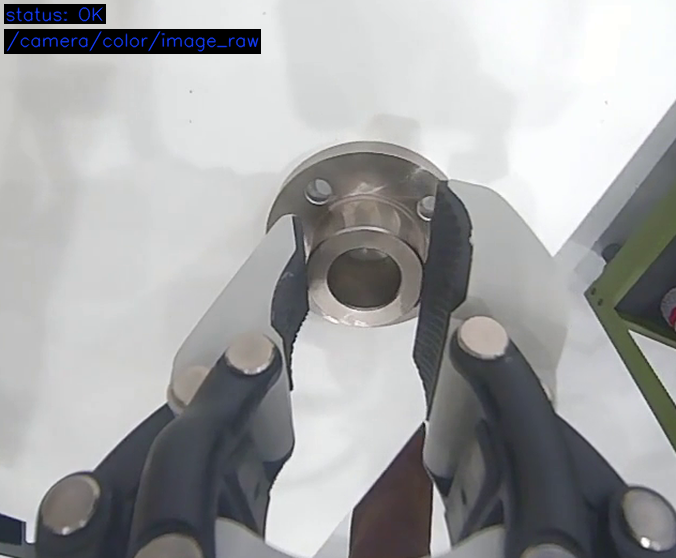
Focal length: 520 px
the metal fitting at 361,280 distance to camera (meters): 0.124
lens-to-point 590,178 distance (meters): 0.128
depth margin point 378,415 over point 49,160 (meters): 0.043
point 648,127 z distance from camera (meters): 0.119
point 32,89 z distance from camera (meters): 0.131
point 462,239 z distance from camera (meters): 0.102
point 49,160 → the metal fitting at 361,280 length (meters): 0.092
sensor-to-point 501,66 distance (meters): 0.115
